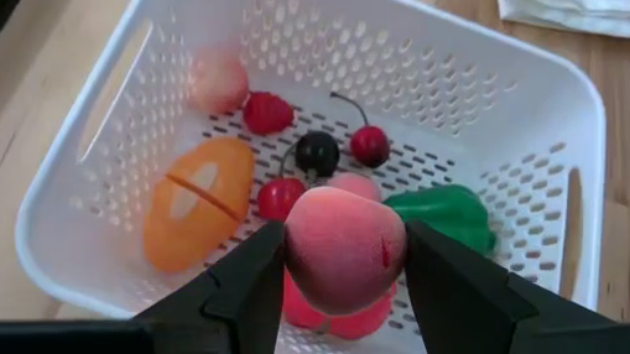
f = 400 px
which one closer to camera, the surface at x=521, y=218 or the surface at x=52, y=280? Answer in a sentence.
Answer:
Comparing how far the surface at x=521, y=218 and the surface at x=52, y=280 are from the camera, the nearer is the surface at x=52, y=280.
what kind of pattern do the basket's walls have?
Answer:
rows of small oval holes
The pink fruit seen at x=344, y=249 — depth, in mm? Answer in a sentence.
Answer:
The pink fruit seen at x=344, y=249 appears at a camera distance of 95 mm.
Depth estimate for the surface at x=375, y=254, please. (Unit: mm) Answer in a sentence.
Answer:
The range from the camera to the surface at x=375, y=254 is 95 mm.
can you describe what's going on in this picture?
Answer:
a black two-fingered gripper is holding a round pinkish peach-like fruit over a white plastic basket. inside the basket are other fruit and veg that look like toys, including cherries, a green pepper-like piece and an orange piece with a line across it. the basket sits on a wooden surface.
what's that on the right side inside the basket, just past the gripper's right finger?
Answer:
it's a shiny green thing that looks like a toy bell pepper.
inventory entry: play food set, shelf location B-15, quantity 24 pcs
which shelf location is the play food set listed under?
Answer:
the play food set is listed under shelf location B-15.
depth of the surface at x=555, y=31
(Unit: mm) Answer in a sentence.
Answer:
From the lens, the surface at x=555, y=31 is about 287 mm away.
